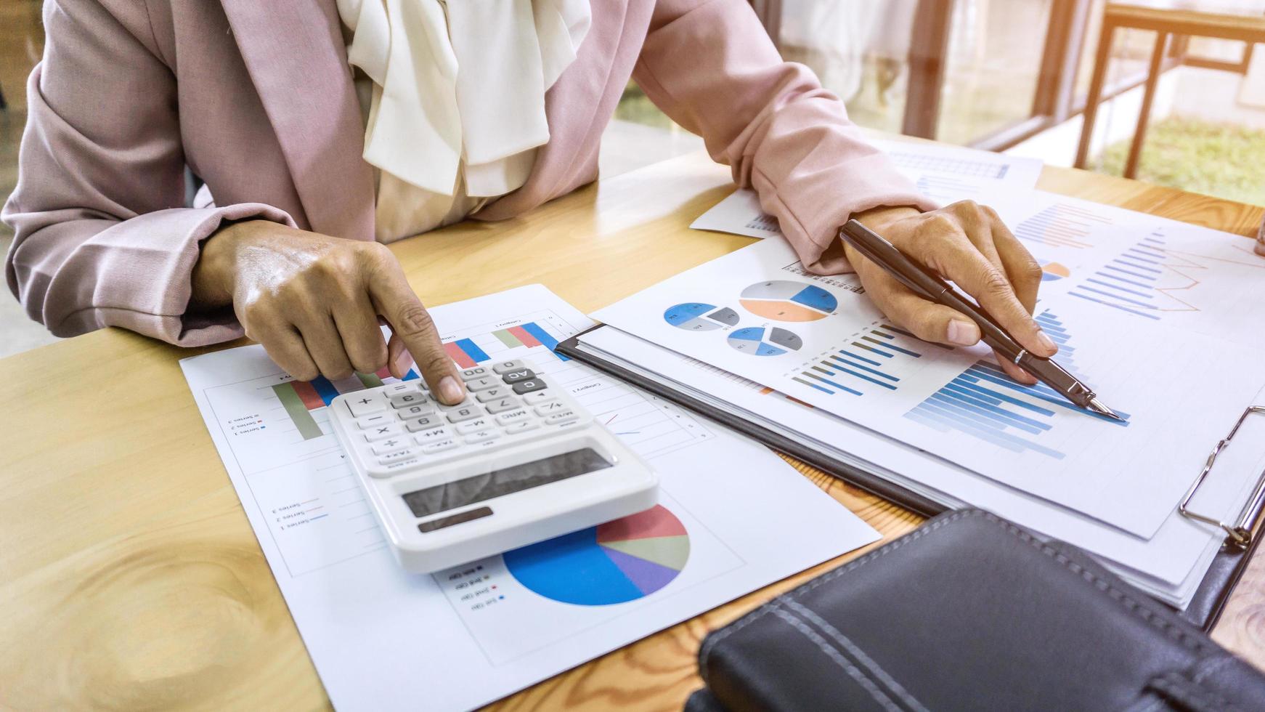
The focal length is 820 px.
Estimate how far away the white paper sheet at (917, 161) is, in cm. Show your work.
Edge pixels: (710, 207), (1041, 170)
Physical span ≈ 35.1 cm
Apparent span = √((1041 − 710)² + (207 − 170)²) = 333 px
Depth = focal length × physical span / apparent span = 820 × 35.1 / 333 = 86.4 cm
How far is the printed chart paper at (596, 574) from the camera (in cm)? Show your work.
Edge pixels: (332, 706), (829, 495)
Physical span ≈ 24.0 cm
Apparent span = √((829 − 332)² + (706 − 495)²) = 540 px
Depth = focal length × physical span / apparent span = 820 × 24.0 / 540 = 36.4 cm
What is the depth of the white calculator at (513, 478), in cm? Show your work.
Edge pixels: (387, 542), (649, 465)
Physical span ≈ 13.1 cm
Apparent span = √((649 − 387)² + (542 − 465)²) = 273 px
Depth = focal length × physical span / apparent span = 820 × 13.1 / 273 = 39.3 cm
